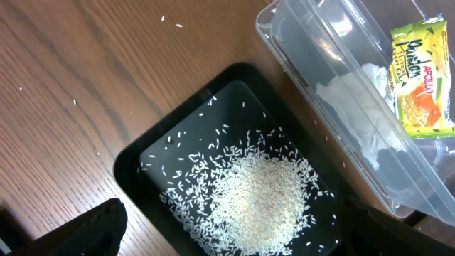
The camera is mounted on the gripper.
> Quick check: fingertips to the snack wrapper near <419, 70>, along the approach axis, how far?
18.7 centimetres
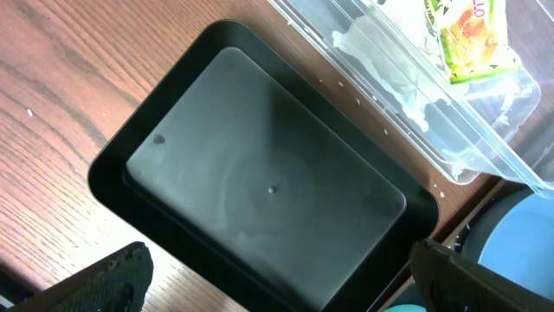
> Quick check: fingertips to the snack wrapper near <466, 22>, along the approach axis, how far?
19.1 centimetres
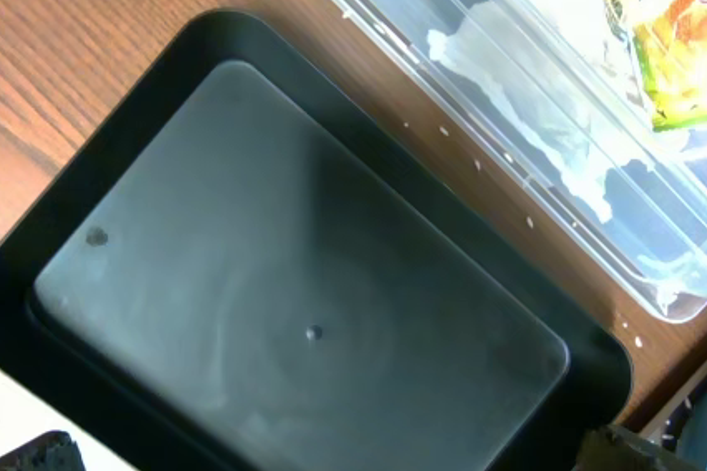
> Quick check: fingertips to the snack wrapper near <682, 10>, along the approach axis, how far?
19.2 centimetres
